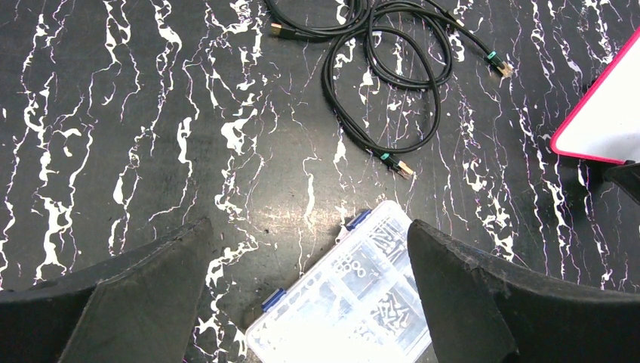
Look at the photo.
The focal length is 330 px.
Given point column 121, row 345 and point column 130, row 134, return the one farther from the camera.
point column 130, row 134
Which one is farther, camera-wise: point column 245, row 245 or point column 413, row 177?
point column 413, row 177
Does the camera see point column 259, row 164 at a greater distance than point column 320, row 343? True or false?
true
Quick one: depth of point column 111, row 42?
14.0 in
